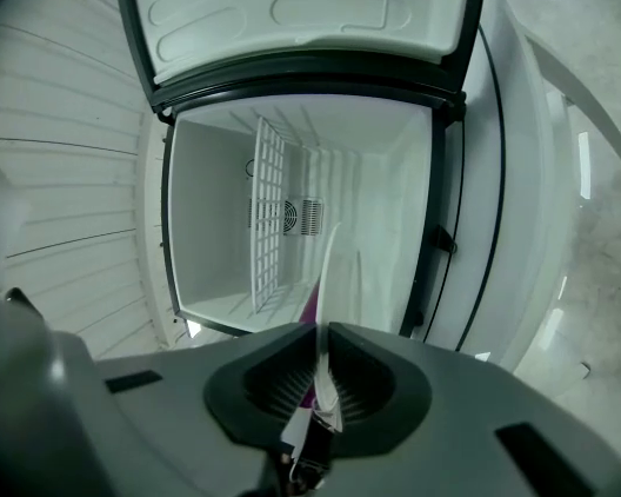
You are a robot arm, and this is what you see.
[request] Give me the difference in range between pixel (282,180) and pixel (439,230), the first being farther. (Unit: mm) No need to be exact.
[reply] 201
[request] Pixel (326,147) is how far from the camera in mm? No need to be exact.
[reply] 390
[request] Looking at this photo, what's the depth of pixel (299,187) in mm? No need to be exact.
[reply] 443
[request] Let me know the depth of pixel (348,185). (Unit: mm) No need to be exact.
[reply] 419
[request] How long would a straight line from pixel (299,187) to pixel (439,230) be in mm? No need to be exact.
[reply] 340
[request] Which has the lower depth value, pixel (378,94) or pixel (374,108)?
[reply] pixel (378,94)
